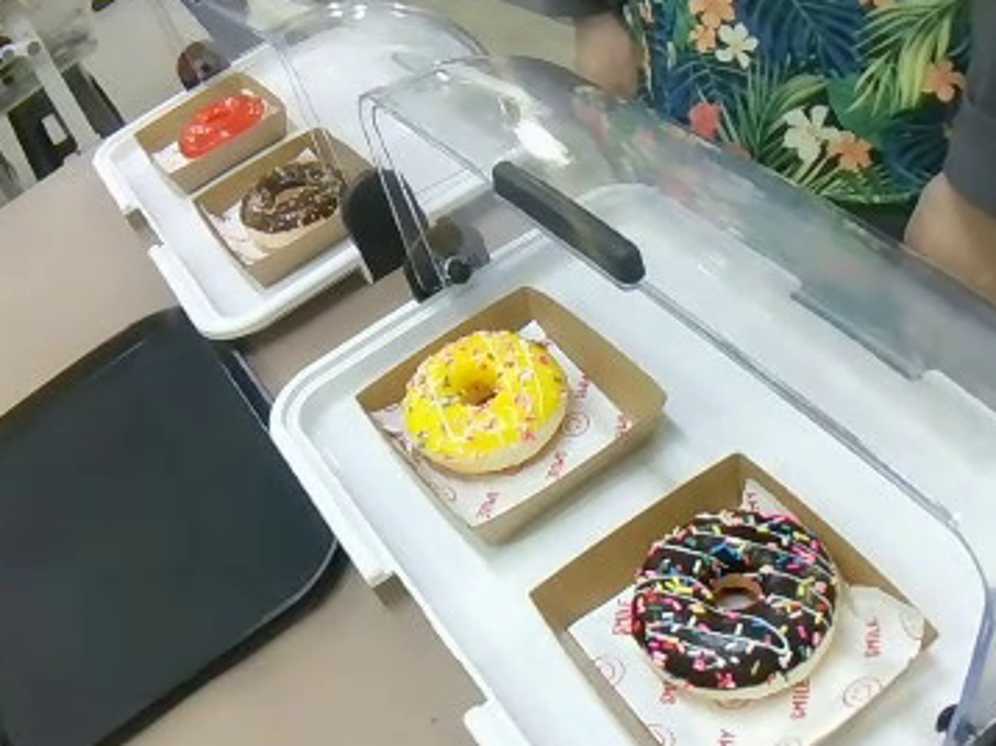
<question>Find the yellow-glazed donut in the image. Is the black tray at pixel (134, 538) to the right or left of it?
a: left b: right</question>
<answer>a</answer>
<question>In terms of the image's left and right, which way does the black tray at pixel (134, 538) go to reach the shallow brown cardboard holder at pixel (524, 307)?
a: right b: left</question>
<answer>a</answer>
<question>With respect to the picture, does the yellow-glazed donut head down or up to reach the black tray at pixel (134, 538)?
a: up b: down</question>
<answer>b</answer>
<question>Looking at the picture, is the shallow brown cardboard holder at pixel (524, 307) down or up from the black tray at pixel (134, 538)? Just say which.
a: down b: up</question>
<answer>b</answer>
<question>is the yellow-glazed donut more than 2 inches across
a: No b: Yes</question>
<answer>b</answer>
